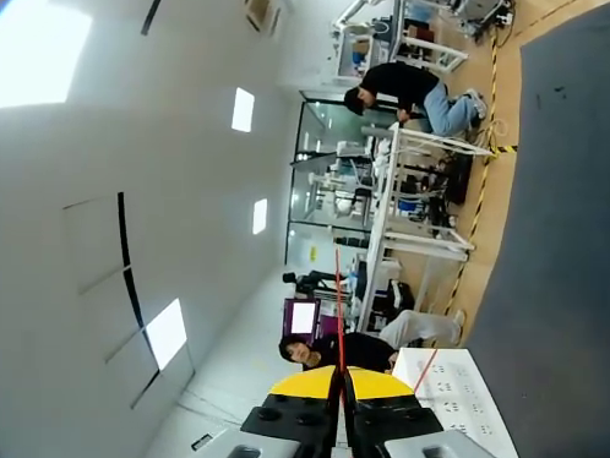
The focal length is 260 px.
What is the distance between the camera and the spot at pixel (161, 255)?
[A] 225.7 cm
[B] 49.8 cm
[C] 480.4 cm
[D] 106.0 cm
[A]
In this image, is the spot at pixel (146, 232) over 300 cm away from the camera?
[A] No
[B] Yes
[A]
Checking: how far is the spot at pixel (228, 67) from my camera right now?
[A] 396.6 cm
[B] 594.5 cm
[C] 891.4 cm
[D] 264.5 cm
[D]
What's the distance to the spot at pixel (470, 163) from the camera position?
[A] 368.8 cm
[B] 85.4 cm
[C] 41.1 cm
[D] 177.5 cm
[D]
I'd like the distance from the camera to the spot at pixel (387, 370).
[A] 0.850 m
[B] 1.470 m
[B]
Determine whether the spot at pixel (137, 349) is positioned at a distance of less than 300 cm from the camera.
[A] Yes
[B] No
[A]
